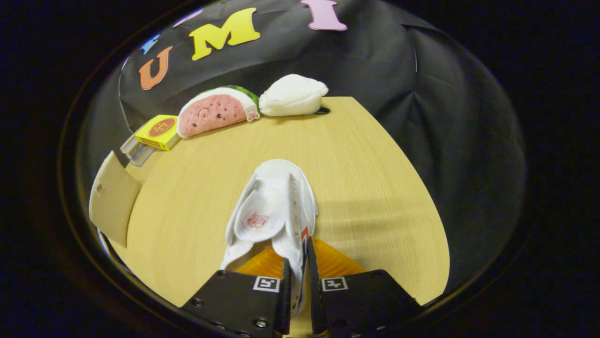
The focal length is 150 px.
The white pouch at (292, 95) appears at a camera distance of 330 mm.
The spot at (224, 81) sits 492 mm from the camera.
Measured from the camera, the spot at (416, 98) is 502 mm away.
The photo places the watermelon-slice plush at (215, 110) at a depth of 345 mm.
The z-distance from the camera to the spot at (196, 98) is 316 mm.
The estimated distance from the white pouch at (292, 95) to the watermelon-slice plush at (215, 110) is 227 mm.
Measured from the camera, the spot at (423, 142) is 568 mm away.
Of the spot at (359, 109) and the spot at (332, 177), the camera is closer to the spot at (332, 177).
